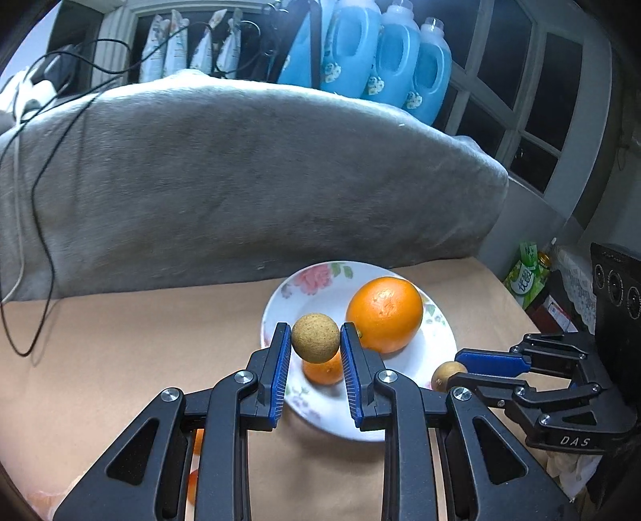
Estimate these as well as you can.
Pixel (385, 150) sits eight inches from the camera.
Comparing pixel (376, 249) with pixel (269, 223), the nearer to the camera is pixel (269, 223).
Taking pixel (264, 247) as the reference, pixel (442, 116) is farther away by thirty-two inches.
